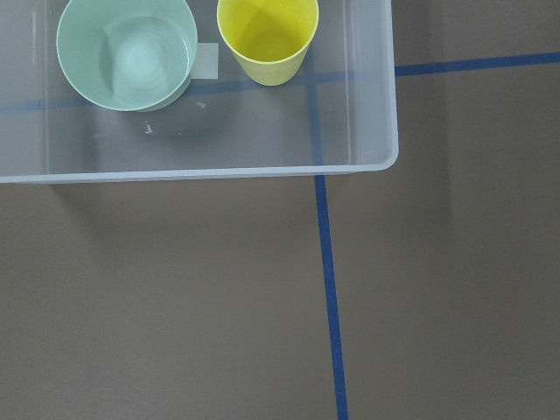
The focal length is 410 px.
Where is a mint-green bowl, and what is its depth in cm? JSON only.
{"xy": [127, 52], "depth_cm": 38.7}
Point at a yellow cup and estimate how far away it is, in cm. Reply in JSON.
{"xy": [267, 39], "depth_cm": 38.7}
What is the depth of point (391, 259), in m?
0.385
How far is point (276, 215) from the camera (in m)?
0.385
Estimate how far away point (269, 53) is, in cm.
38.8
